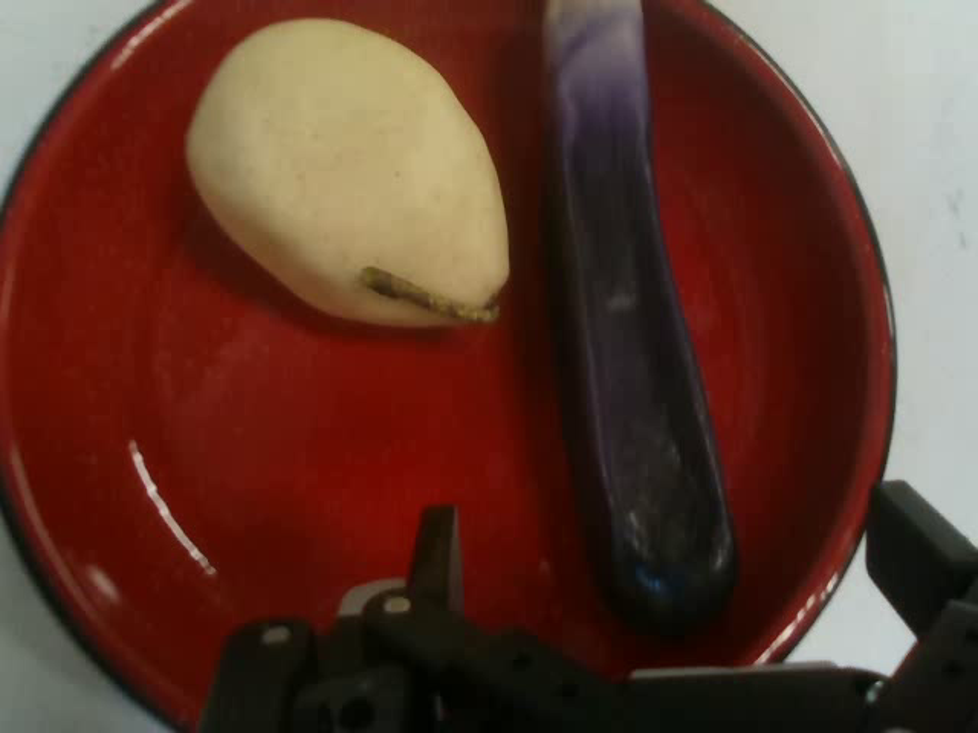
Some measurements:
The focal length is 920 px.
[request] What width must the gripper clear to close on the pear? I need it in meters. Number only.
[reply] 0.091
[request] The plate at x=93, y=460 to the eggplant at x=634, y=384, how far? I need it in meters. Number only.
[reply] 0.148
